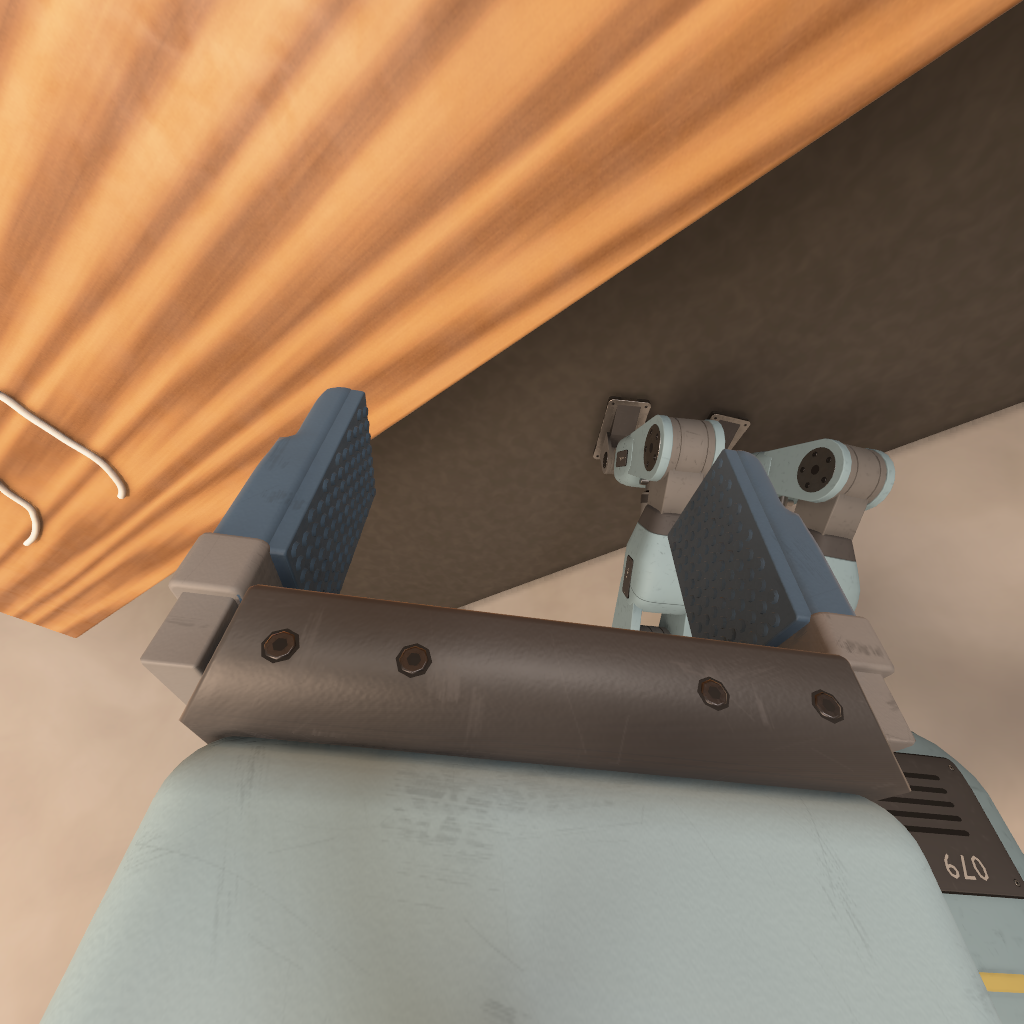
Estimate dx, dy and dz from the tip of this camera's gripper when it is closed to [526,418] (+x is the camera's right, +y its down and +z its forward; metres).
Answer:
(0.038, -0.277, 1.247)

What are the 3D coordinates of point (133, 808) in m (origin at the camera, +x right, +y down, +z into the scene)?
(-1.410, 1.104, 1.664)

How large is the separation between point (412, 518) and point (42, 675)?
1.42m

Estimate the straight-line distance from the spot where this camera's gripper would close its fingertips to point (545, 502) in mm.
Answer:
1522

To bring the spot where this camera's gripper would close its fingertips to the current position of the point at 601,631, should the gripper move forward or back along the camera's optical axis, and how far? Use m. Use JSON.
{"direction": "back", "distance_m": 0.062}

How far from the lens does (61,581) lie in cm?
76.4

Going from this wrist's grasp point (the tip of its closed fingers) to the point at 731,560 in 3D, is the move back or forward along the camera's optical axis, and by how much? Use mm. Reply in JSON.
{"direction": "back", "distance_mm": 21}

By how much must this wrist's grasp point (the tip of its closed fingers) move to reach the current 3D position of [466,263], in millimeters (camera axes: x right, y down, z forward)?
(-44, -192, 235)

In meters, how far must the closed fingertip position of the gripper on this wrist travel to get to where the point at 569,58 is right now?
0.31

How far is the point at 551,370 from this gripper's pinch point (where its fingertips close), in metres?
1.19

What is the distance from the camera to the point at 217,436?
20.16 inches

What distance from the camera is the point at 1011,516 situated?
113.0 cm

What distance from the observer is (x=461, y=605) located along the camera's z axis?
87.24 inches

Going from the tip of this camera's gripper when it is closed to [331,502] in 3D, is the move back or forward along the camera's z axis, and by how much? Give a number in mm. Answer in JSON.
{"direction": "back", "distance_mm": 34}

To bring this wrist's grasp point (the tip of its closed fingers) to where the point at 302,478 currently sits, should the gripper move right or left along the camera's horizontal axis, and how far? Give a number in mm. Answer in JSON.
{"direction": "left", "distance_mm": 49}

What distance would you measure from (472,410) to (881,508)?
125.3 centimetres

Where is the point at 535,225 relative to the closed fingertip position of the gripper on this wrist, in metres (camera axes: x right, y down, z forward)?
(0.011, -0.209, 0.213)

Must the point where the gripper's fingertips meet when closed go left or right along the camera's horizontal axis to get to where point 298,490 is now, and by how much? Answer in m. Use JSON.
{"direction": "left", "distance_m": 0.049}

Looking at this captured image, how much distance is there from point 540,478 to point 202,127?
1.30 metres

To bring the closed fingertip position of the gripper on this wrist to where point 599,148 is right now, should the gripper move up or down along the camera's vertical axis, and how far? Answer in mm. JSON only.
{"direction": "up", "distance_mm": 239}
